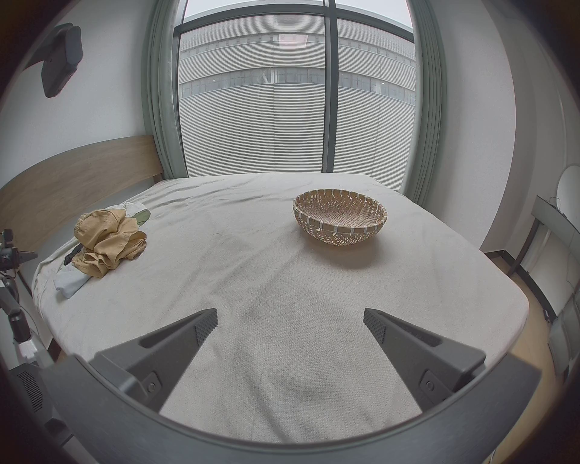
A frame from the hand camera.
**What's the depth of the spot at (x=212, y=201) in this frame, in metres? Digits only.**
0.692

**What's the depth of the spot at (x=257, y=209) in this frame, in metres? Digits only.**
0.612

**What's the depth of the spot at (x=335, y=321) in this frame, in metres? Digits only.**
0.227

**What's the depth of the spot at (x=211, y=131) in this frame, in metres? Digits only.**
1.232

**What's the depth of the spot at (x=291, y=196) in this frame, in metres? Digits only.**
0.721

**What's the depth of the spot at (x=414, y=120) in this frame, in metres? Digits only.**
1.007

